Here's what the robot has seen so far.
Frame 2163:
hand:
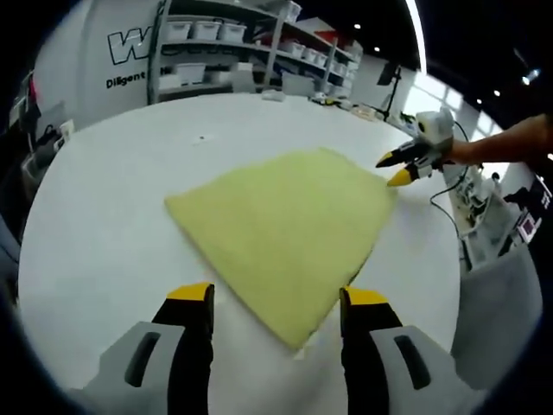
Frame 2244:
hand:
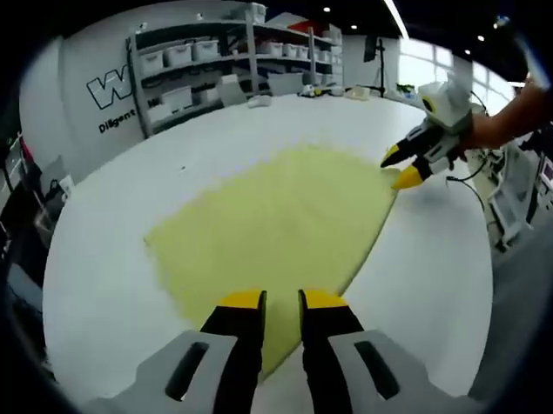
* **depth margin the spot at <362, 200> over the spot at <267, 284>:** 0.080 m
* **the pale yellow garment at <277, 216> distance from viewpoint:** 0.222 m
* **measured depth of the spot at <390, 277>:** 0.149 m
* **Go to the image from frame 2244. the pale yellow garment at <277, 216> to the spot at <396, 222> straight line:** 0.156 m
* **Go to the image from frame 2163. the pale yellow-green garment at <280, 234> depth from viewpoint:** 0.201 m
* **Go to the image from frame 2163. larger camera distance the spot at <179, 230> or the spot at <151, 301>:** the spot at <179, 230>
